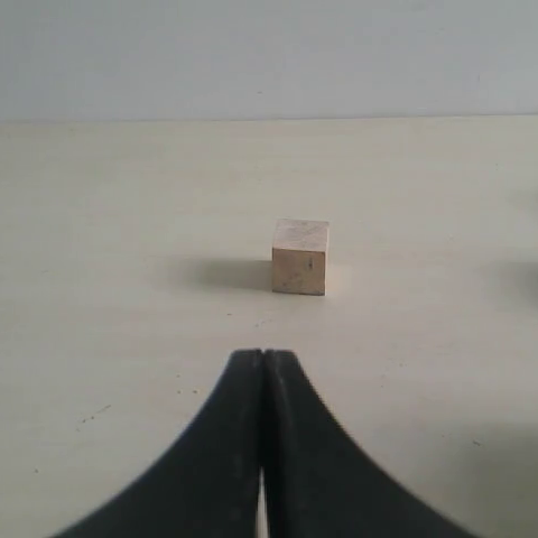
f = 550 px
fingertip-to-brownish grained cube at (300, 243) lateral offset ... right 2.5 centimetres
depth reading for the brownish grained cube at (300, 243) ... 37.9 centimetres
